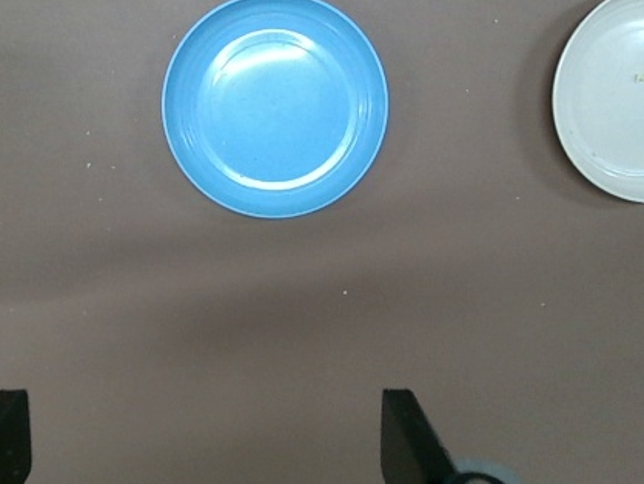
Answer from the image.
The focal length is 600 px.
> How far is the blue plate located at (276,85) displaced vertically from the end effector's aim, in the end effector frame? In cm, please.
11.1 cm up
> Camera distance of the blue plate? In cm, please.
54.0 cm
> Looking at the image, is the blue plate situated on the gripper's left or right?
right
